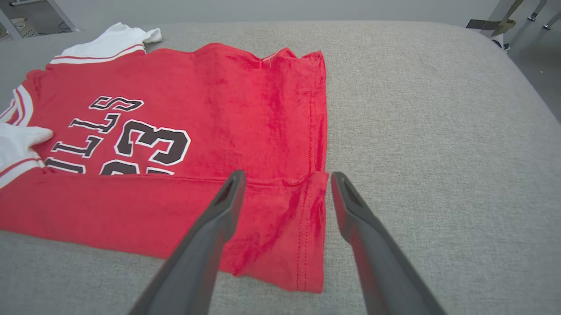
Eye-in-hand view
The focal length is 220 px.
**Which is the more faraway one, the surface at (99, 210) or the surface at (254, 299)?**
The surface at (99, 210) is farther.

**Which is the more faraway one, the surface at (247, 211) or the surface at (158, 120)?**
The surface at (158, 120) is farther.

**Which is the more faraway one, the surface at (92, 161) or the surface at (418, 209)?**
The surface at (92, 161) is farther.

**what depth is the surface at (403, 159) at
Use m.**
About 0.201 m from the camera.

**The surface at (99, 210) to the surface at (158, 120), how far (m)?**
0.104 m or so.

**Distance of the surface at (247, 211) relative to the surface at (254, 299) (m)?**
Best guess: 0.064 m.

